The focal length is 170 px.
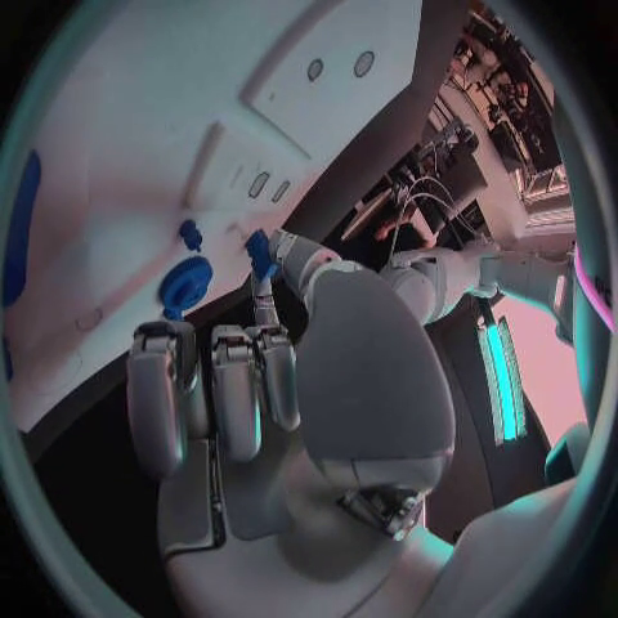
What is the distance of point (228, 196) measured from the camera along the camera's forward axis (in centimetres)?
11.6

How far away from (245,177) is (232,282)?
0.191 m

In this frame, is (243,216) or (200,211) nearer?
(200,211)

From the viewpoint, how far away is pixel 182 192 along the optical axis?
84mm

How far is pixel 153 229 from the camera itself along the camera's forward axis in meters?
0.084

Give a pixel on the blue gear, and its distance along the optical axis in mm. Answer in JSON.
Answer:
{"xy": [188, 280], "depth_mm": 148}

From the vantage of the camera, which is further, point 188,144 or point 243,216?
point 243,216

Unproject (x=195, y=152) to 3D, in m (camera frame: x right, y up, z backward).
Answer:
(-0.061, 0.070, -0.070)

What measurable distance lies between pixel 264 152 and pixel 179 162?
62mm

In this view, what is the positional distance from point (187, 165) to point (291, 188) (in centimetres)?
12.3

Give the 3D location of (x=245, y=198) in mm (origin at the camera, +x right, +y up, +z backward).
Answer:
(-51, 76, -133)

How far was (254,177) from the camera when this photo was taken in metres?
0.120

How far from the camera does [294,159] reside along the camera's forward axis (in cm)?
13.6

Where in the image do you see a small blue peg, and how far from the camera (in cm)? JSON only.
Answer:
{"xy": [191, 233], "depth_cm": 11.1}

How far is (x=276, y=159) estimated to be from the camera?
0.121 meters

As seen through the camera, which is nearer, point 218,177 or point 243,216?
point 218,177

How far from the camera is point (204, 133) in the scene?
0.214 ft

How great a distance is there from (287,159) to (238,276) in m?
0.187

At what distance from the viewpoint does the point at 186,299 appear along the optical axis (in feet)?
0.513
